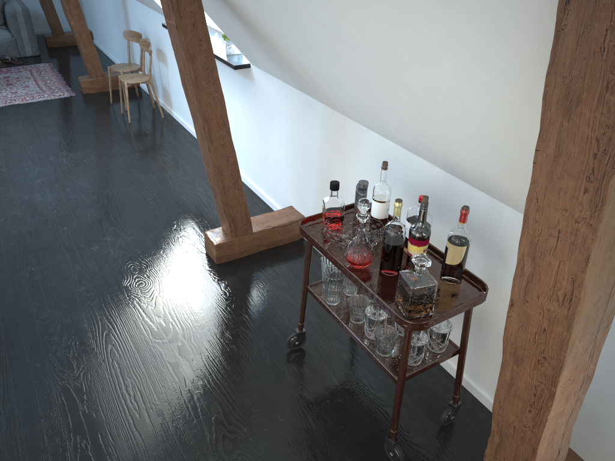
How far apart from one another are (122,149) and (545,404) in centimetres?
413

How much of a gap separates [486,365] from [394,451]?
1.85ft

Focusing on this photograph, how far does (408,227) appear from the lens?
2058 mm

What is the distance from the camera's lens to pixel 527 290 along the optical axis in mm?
1104

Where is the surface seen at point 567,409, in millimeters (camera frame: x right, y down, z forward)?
(623, 429, 1274)

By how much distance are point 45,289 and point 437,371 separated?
2162 millimetres

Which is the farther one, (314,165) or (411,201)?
(314,165)

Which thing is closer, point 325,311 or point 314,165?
point 325,311

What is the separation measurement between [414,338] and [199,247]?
174 centimetres

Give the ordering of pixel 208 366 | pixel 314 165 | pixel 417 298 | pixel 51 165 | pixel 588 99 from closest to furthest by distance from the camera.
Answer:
pixel 588 99 < pixel 417 298 < pixel 208 366 < pixel 314 165 < pixel 51 165

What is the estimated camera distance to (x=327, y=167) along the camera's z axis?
300 cm

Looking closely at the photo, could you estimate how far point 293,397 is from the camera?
2.39m

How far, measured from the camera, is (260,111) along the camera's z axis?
3.55m

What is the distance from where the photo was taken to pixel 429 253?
212cm

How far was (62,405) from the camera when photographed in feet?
7.62

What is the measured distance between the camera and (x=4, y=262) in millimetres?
3193

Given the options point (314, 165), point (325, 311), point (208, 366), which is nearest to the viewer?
point (208, 366)

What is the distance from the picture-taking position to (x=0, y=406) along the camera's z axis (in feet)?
7.58

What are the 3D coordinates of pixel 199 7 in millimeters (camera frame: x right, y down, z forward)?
(-498, -1024, 2445)

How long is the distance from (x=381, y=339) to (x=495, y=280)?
0.51 metres

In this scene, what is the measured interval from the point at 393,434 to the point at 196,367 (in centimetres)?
99

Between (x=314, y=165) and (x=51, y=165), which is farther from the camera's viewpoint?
(x=51, y=165)

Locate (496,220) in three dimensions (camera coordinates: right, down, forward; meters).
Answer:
(0.72, -0.04, 2.03)
